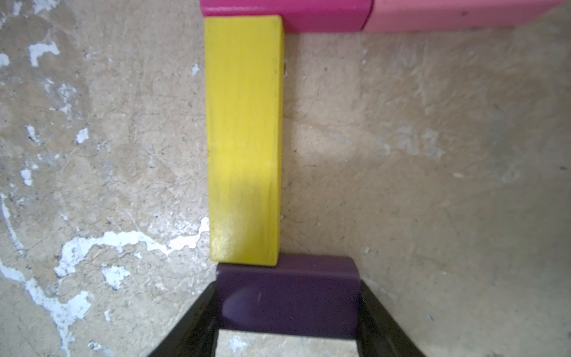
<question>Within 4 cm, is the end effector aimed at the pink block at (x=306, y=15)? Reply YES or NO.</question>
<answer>NO.</answer>
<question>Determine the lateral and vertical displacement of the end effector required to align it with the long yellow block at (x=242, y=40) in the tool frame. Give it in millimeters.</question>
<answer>Left: 16 mm; up: 97 mm.</answer>
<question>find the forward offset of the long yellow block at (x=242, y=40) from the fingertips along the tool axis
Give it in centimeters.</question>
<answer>Around 2.3 cm.</answer>
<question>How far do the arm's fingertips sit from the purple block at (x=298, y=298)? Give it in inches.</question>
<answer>Around 0.6 in.</answer>
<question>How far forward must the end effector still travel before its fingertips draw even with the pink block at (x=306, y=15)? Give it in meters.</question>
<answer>Around 0.026 m.</answer>
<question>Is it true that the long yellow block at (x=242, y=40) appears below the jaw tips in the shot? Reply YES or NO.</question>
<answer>NO.</answer>
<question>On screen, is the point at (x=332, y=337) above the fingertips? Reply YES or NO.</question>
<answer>NO.</answer>
